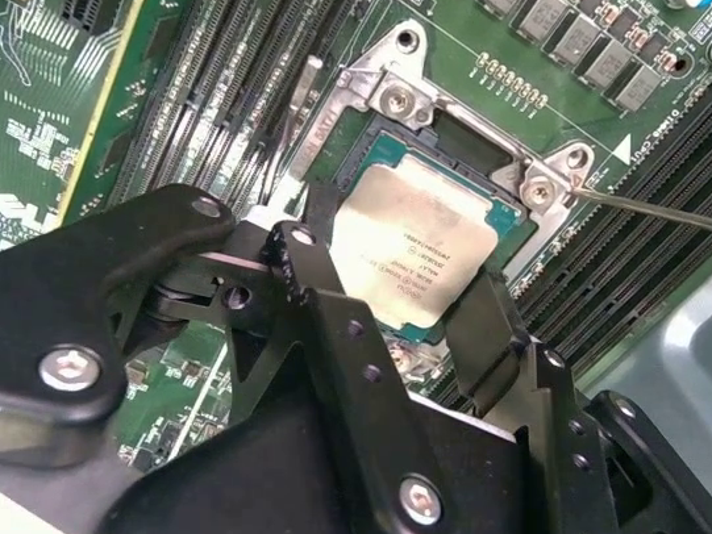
Checking: how far is the point at (578, 482) from the point at (170, 361)? Measure in inches. -> Roughly 5.7 inches.
How far into the scene is the point at (621, 44), counting from the camera? Measure in inches. -> Roughly 4.9 inches.
From the camera, how far is the point at (523, 124)? Measure in inches. -> Roughly 5.5 inches.
How distant is the point at (237, 234) from the point at (71, 20)? Measure in inches. -> Roughly 2.5 inches.
distance from camera to the point at (71, 20)? Measure in inches. -> Roughly 4.7 inches.
Which object lies further away from the lens, the point at (170, 361) or the point at (578, 482)? -> The point at (170, 361).
quick q: the point at (237, 234) farther from cam than the point at (340, 432)? Reply YES or NO. -> YES.
Quick check: how far is the point at (340, 432) from the point at (523, 124)? Measure in inches. -> Roughly 4.1 inches.
